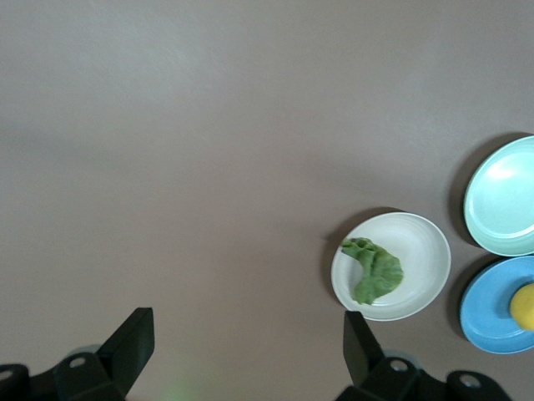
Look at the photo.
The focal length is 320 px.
How far is the lettuce displaced sideways from the gripper fingers in mm? Roughly is fine. Answer in JSON. Count left as positive. -> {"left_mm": -198}
What's the approach distance from the fingertips to the lettuce in mm? Roughly is fine. Answer in JSON. -> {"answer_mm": 368}
